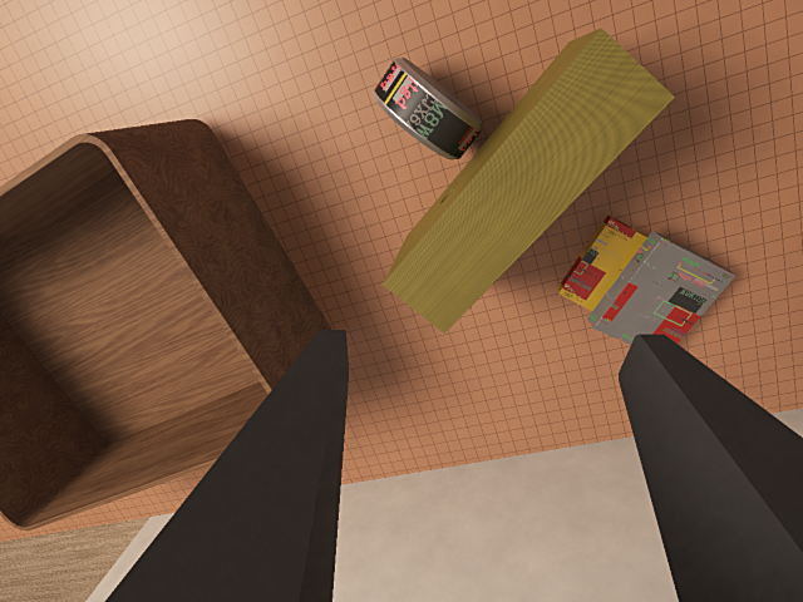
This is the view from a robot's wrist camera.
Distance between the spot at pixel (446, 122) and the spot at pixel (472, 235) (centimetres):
8.6
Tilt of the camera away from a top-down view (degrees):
25
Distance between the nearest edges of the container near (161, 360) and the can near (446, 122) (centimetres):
15.9
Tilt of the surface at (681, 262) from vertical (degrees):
79
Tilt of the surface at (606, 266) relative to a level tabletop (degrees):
0
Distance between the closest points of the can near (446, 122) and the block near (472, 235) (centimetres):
1.0
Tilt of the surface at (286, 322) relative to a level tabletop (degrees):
90
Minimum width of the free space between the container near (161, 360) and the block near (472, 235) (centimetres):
11.9
